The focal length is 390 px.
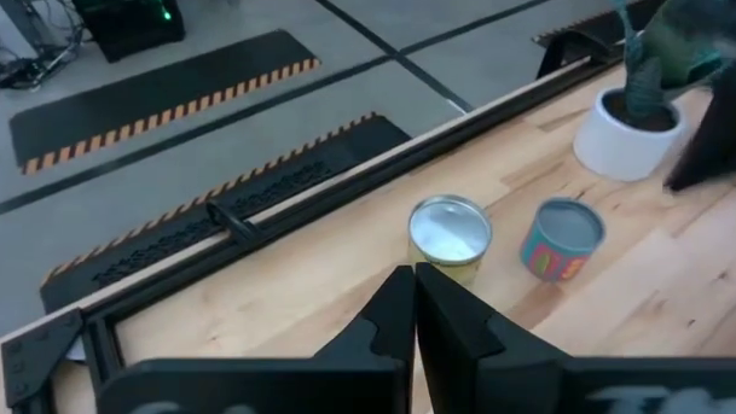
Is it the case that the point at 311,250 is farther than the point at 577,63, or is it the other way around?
the point at 577,63

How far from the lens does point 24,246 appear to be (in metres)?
1.504

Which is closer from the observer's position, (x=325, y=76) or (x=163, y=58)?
(x=325, y=76)

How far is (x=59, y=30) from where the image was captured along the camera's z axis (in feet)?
8.215

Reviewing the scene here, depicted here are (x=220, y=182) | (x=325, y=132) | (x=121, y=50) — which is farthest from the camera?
(x=121, y=50)

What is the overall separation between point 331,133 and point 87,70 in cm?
155.7

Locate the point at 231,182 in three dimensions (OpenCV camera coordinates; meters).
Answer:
(-0.576, -0.102, 1.669)

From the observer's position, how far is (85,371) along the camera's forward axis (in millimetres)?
343

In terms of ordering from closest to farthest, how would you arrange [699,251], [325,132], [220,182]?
[699,251], [220,182], [325,132]

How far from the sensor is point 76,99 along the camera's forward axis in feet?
6.844

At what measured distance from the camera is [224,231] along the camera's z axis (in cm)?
42.4

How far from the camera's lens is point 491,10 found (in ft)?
8.730

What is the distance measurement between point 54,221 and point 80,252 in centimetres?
22.9

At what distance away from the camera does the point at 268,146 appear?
5.928 ft

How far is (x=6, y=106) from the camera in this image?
2084mm

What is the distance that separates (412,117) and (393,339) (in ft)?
6.308

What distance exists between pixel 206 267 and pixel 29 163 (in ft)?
6.474

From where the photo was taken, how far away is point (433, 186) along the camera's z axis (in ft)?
1.558

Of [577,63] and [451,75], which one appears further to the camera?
[451,75]

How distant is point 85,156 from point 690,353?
7.179ft

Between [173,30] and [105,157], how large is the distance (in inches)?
41.20

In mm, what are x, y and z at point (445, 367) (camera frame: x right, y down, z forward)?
(15, 30, 73)

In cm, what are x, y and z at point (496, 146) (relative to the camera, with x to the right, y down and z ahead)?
(17.1, -8.0, 51.9)
